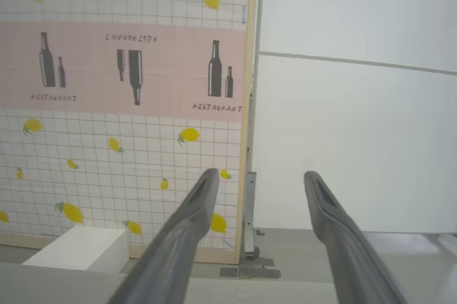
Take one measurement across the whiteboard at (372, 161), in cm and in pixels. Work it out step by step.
Actual span ~ 73.2 cm
Edges: (366, 230), (381, 67)
Span in pixels = sqrt((381 - 366)**2 + (230 - 67)**2) = 164 px
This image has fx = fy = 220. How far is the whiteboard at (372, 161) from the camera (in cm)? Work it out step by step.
Distance = focal length * actual span / span in pixels = 220 * 73.2 / 164 = 98.2 cm
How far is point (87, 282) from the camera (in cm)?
35.5
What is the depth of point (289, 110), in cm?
89.4
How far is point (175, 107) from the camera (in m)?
0.723
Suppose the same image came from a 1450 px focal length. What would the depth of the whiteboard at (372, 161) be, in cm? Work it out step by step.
Distance = focal length * actual span / span in pixels = 1450 * 73.2 / 164 = 647.2 cm
